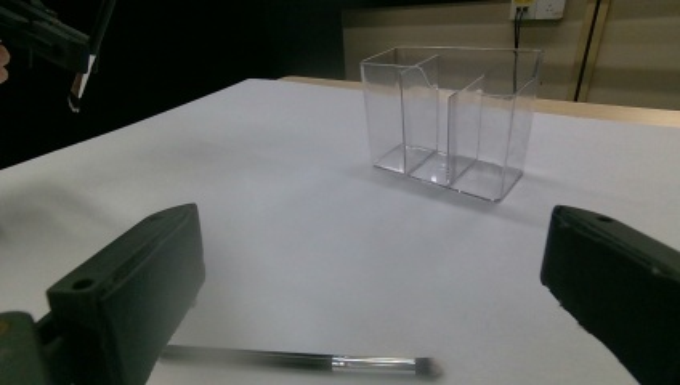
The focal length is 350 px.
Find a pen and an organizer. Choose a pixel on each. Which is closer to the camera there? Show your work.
Pen: at (420, 366), depth ≈ 17.0 cm
Organizer: at (449, 95), depth ≈ 25.1 cm
Compare the depths: 17.0 < 25.1
Closer: pen
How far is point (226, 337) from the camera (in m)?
0.201
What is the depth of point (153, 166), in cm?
42.2
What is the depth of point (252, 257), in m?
0.257
